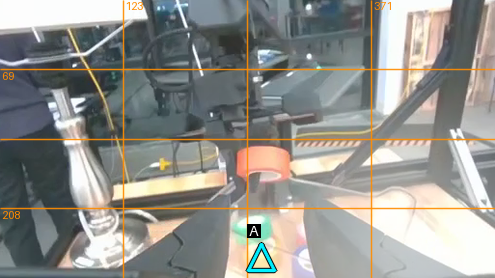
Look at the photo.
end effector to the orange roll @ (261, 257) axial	0.28 metres.
